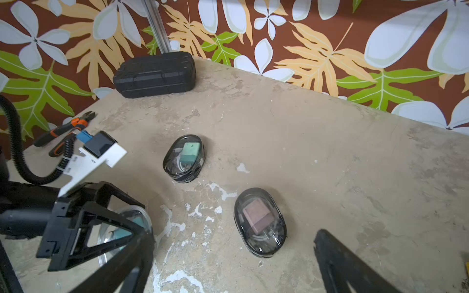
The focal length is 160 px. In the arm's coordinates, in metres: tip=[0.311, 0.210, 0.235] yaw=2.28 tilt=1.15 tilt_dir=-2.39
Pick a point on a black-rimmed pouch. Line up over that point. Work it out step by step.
Black-rimmed pouch: at (184, 158)
Spot straight below the gripper: (245, 272)
Gap right in the picture: about -0.130 m
Gap up in the picture: about 0.192 m
Picture right, in the arm's axes = (cos(yaw), sin(yaw)) = (cos(2.28), sin(2.28)) = (-0.651, 0.759)
Picture up, in the arm's axes = (-sin(yaw), cos(yaw)) = (-0.759, -0.651)
Move = gap right * picture right + gap up * picture up = -0.130 * (-0.651, 0.759) + 0.192 * (-0.759, -0.651) = (-0.061, -0.224) m
Goal = tip + move = (0.311, 0.210) + (-0.061, -0.224) = (0.250, -0.014) m
Length of the move = sqrt((-0.061)^2 + (-0.224)^2) = 0.232 m
Lined up before moving (within 0.02 m)? 0.232 >= 0.02, so no
